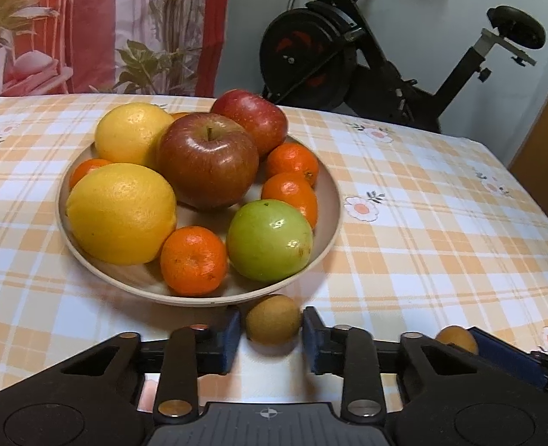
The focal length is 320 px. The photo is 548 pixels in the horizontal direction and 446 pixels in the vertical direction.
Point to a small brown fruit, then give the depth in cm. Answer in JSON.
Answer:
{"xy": [274, 325], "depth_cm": 14.2}

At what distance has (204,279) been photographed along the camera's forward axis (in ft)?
0.510

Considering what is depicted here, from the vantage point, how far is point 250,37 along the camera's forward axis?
4.286 feet

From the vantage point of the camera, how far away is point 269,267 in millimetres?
161

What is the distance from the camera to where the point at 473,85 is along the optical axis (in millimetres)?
1027

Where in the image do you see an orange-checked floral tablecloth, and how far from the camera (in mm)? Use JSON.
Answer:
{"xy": [18, 213], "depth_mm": 188}

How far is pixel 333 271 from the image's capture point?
20.8 cm

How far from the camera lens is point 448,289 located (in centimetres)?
21.4

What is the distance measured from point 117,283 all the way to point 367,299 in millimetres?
148

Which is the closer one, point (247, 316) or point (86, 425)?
point (86, 425)

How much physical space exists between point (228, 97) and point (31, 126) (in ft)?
0.784

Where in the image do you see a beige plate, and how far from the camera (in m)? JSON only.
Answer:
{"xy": [330, 221], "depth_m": 0.210}

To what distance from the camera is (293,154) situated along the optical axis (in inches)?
9.04

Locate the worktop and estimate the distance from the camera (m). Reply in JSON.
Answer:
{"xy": [427, 221], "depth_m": 0.270}

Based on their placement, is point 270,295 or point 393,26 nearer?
point 270,295

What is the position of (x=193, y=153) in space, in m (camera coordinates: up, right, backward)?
(0.040, -0.046, -0.180)

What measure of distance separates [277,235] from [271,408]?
108 millimetres

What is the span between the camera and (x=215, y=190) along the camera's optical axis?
18.9 cm

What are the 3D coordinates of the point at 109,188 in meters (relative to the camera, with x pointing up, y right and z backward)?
(0.018, -0.083, -0.147)

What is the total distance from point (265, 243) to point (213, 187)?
0.169ft

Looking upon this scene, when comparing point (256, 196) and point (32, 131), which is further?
point (32, 131)
